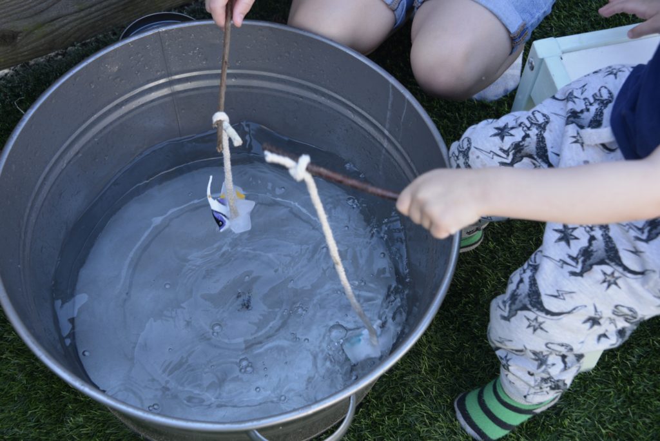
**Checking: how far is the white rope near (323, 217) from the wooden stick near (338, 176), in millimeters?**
Roughly 89 millimeters.

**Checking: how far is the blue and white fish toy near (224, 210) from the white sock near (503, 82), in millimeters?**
Roughly 469 millimeters.

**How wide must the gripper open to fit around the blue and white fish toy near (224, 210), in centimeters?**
Roughly 4.7 centimeters.

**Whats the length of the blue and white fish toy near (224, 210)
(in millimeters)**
Roughly 71 millimeters.

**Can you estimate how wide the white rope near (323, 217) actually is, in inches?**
Roughly 0.3 inches.

